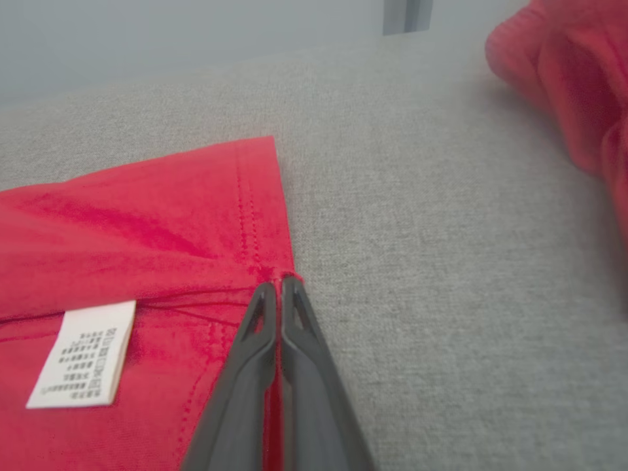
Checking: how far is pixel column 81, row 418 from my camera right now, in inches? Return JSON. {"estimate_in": 3.1}
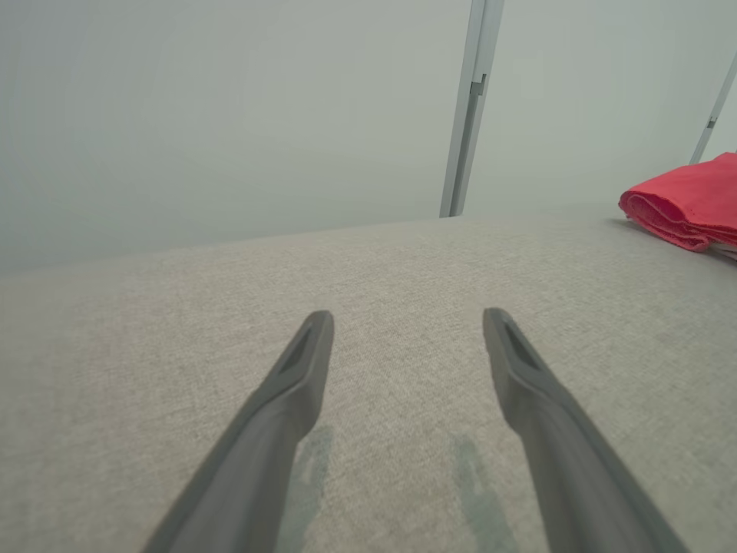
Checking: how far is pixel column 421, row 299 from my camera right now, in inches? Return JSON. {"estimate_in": 7.9}
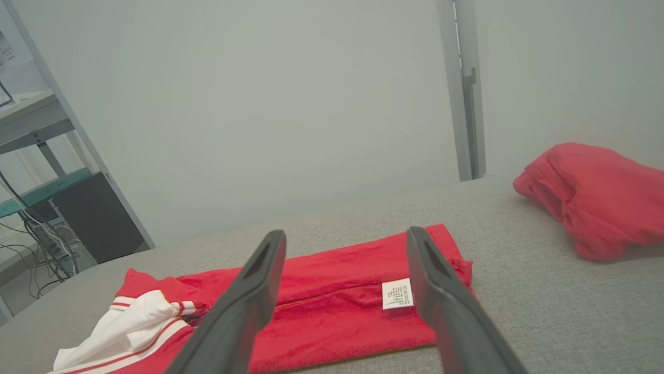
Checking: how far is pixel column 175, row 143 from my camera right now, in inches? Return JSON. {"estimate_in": 32.5}
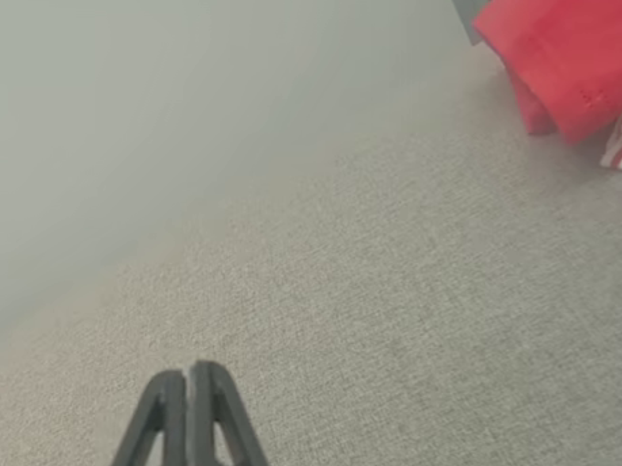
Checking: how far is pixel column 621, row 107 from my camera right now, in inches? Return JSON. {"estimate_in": 10.5}
